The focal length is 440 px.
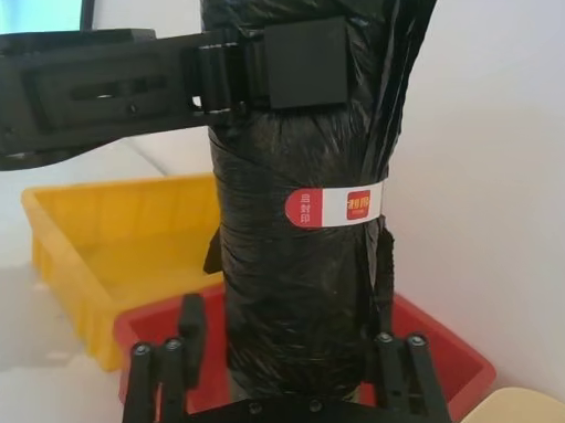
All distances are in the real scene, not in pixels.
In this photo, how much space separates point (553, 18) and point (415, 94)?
0.10 m

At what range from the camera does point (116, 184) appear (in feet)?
1.41

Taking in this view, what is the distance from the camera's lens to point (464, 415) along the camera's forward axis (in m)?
0.28

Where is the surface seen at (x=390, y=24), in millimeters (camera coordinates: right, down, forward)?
(23, -39, 93)

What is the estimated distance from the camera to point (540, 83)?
31.2 cm

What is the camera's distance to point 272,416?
0.361ft

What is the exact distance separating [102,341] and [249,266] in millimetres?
234

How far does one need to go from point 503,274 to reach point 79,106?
1.100 feet

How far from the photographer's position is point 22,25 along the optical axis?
1096 mm

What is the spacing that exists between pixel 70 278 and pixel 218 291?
10.7 centimetres

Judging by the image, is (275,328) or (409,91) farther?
(409,91)

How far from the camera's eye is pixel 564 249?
1.031 feet

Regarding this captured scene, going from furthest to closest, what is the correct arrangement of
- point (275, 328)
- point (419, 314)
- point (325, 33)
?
point (419, 314) → point (275, 328) → point (325, 33)

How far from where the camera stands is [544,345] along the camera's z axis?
0.33 metres

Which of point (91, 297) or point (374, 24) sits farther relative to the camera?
point (91, 297)

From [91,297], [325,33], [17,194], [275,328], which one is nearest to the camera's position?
[325,33]

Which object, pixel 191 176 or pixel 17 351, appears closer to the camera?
pixel 17 351

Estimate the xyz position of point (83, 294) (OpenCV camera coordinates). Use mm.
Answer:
(-137, 57, 290)

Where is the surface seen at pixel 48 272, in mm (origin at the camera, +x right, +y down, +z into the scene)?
(-202, 52, 360)

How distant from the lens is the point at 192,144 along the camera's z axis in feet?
1.98

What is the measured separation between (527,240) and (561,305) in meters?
0.05

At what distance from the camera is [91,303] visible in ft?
0.93

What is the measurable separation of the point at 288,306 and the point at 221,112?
0.178 feet
